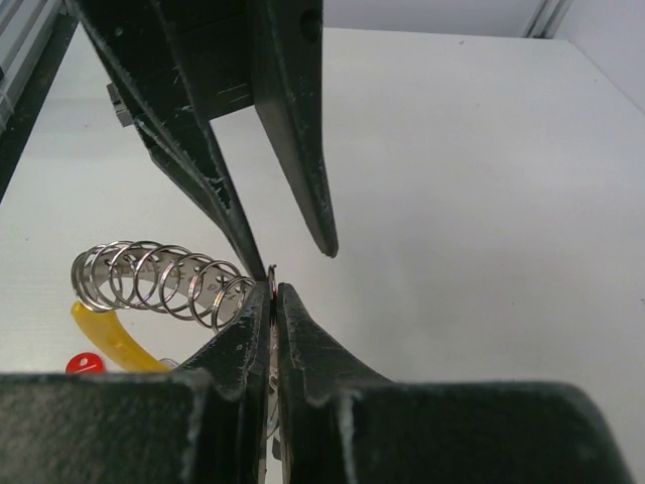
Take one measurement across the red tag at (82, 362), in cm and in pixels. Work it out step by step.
Physical size ≈ 2.1 cm
Opposite edges: (69, 362), (102, 362)
Size in the image = 102 - 69 = 33 px
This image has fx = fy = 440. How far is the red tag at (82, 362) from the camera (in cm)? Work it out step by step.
Distance = focal length · physical size / size in the image = 440 · 2.1 / 33 = 28.0 cm
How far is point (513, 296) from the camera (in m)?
0.342
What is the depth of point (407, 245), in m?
0.367
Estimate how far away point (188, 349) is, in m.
0.293
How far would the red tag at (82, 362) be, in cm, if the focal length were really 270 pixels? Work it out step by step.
Distance = focal length · physical size / size in the image = 270 · 2.1 / 33 = 17.2 cm
